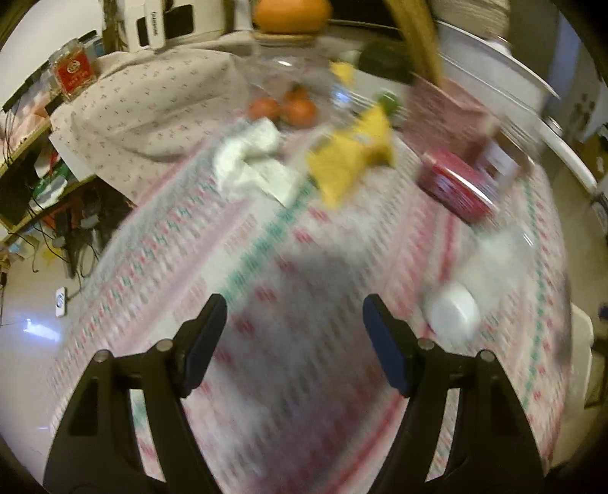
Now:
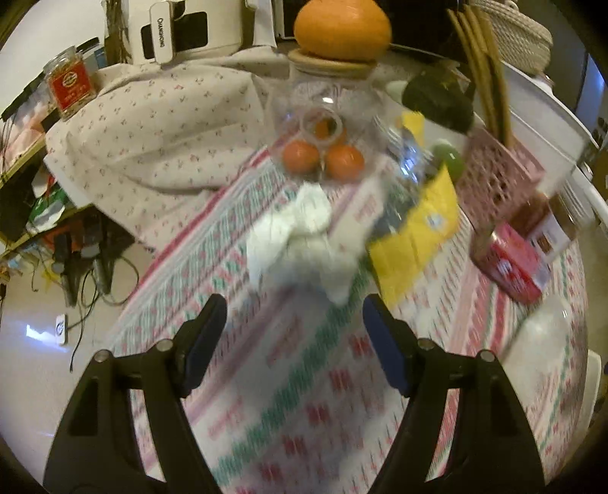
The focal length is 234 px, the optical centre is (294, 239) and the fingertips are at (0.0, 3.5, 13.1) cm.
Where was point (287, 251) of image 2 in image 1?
[245, 167]
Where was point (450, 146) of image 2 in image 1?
[391, 93]
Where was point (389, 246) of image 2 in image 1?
[323, 157]
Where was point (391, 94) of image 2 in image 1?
[346, 60]
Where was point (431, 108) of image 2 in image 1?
[377, 67]
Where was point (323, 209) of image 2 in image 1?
[271, 133]
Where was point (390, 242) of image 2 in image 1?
[323, 153]
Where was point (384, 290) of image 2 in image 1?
[325, 196]
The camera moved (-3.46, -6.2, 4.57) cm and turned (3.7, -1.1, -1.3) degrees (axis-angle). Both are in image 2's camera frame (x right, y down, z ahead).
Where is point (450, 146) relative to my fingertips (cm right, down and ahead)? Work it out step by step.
In image 1: (391, 93)
Lens distortion: too large to triangulate
Depth by eye: about 18.8 cm
Right of the camera: about 16.2 cm
Down from the camera: about -9.6 cm
From the fingertips = (right, down, depth) - fingertips = (16.2, -9.6, 18.8) - (0.0, 3.5, 13.1) = (16.2, -13.1, 5.7) cm
Would closing now pinch that exact spot? no
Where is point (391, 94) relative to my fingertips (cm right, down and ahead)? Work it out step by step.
In image 1: (346, 60)
Lens distortion: too large to triangulate
Depth by eye: about 22.3 cm
Right of the camera: about 11.7 cm
Down from the camera: about -17.3 cm
From the fingertips = (right, down, depth) - fingertips = (11.7, -17.3, 22.3) - (0.0, 3.5, 13.1) = (11.7, -20.8, 9.2) cm
Would closing now pinch that exact spot? no
